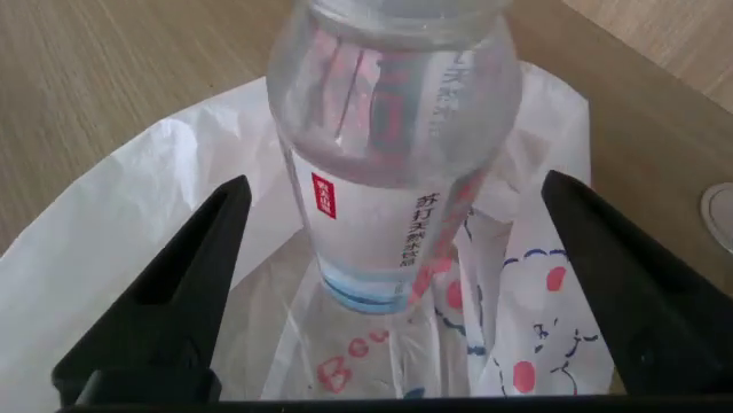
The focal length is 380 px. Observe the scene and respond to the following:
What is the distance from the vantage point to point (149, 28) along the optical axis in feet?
1.026

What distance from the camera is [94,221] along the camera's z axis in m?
0.172

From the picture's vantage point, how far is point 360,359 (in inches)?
7.44

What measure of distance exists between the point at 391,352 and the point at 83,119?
0.265 m

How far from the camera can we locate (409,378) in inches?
7.18

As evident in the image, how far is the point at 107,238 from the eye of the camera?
17.5 centimetres

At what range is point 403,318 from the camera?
0.194m

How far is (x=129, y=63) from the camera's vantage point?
0.291 meters

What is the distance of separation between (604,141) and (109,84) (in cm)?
37.7

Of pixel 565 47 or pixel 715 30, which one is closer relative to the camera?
pixel 715 30

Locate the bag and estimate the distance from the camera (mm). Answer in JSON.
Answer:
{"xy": [138, 207], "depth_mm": 175}

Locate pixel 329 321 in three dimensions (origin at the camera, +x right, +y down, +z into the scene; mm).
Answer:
(-20, 62, 200)

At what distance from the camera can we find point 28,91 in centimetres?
27.2

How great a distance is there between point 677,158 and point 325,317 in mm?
273

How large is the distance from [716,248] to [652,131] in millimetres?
93

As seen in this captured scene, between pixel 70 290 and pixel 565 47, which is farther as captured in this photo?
pixel 565 47

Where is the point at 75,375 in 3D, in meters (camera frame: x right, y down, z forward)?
(-0.049, 0.029, 0.062)

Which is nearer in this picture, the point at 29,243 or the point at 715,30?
the point at 29,243

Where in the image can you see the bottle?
(389,172)
